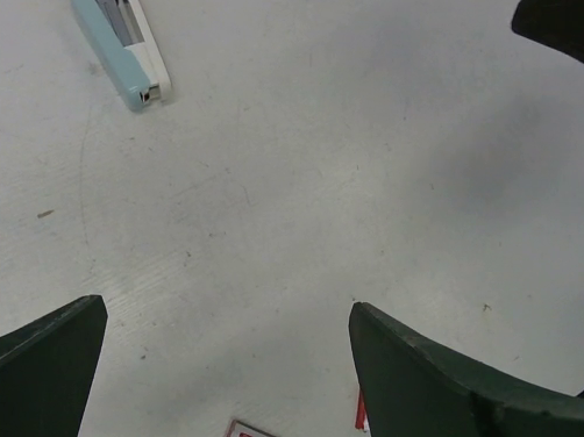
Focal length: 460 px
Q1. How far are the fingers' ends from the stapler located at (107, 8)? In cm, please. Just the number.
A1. 32

